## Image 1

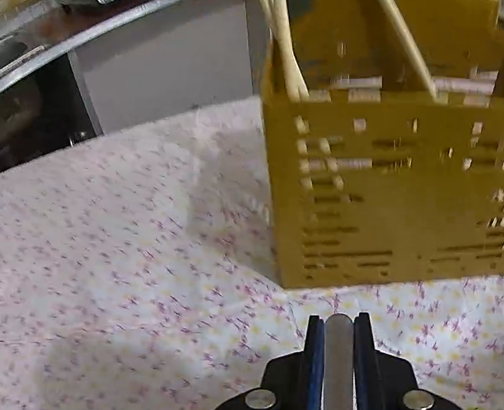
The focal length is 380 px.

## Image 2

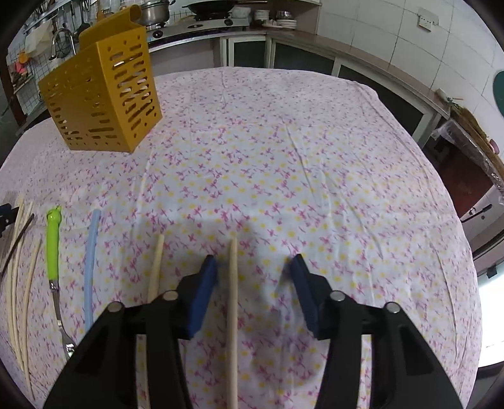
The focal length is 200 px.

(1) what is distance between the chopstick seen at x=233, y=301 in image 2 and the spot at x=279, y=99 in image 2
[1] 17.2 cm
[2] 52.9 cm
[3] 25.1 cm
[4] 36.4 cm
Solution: 3
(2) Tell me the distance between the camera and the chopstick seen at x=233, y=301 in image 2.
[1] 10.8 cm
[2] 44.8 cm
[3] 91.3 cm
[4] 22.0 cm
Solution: 1
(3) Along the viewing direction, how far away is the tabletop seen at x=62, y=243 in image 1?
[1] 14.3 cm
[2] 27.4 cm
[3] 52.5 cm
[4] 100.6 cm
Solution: 2
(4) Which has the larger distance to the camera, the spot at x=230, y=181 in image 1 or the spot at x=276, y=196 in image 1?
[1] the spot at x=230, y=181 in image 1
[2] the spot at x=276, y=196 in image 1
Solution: 1
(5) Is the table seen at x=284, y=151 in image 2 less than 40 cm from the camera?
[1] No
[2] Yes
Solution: 2
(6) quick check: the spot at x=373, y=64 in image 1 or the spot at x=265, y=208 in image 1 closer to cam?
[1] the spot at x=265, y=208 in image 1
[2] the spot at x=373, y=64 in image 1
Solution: 2
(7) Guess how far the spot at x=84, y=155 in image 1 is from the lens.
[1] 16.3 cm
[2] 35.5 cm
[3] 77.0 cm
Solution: 2
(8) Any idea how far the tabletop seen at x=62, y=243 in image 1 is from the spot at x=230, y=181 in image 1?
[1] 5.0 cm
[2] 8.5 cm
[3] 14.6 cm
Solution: 3
